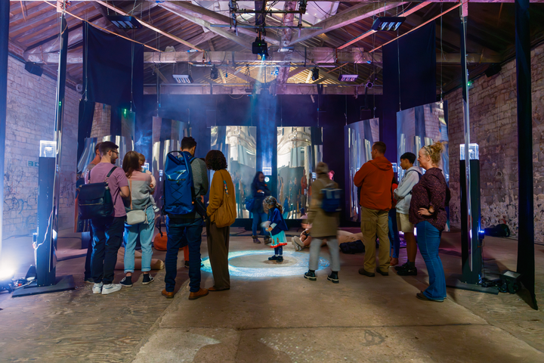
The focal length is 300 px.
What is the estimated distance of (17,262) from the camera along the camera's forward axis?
187 inches

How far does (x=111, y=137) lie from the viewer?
6.15 metres

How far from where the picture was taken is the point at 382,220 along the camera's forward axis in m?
3.96

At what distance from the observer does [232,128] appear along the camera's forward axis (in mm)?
9328

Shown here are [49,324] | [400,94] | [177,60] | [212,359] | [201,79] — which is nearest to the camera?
[212,359]

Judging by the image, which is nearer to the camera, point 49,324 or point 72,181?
point 49,324

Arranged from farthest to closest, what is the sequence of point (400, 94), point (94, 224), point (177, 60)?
point (177, 60)
point (400, 94)
point (94, 224)

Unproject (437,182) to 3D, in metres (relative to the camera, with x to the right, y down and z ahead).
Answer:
(1.62, 0.01, 2.96)

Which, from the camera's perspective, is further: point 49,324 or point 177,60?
point 177,60

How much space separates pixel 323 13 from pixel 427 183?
6.19 metres

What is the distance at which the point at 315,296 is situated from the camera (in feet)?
10.4

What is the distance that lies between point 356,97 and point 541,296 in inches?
336

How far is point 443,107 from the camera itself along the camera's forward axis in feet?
19.9

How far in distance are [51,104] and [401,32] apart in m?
9.81

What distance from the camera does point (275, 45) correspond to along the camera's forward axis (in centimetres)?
870

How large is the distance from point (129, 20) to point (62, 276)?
4.60 meters

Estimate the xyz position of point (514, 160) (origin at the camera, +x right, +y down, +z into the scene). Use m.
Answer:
(5.86, -0.50, 7.33)

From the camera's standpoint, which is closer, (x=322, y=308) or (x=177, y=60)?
(x=322, y=308)

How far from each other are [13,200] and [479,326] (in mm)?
9287

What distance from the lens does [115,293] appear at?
10.8 feet

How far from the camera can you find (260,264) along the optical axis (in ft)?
15.2

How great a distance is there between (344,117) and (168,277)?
893cm

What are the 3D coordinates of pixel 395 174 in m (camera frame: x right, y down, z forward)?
(2.92, -0.17, 7.14)
